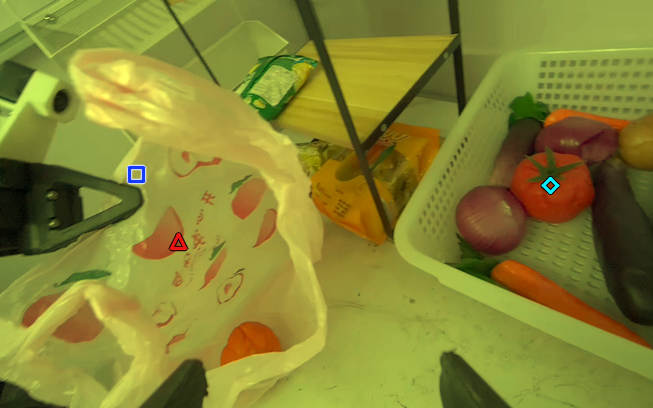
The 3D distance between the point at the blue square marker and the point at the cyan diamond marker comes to 40.6 centimetres.
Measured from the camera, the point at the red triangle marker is 28.9 centimetres away.
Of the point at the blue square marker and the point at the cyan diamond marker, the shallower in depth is the point at the blue square marker.
